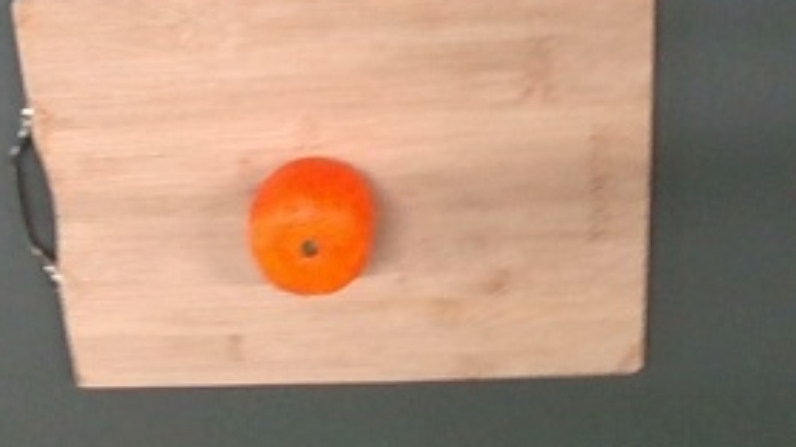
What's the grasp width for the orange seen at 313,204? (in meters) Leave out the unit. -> 0.062
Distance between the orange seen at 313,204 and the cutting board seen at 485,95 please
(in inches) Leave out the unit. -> 4.3
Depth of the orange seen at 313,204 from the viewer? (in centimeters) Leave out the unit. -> 55.6
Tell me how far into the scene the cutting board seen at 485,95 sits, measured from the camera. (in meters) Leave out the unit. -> 0.584
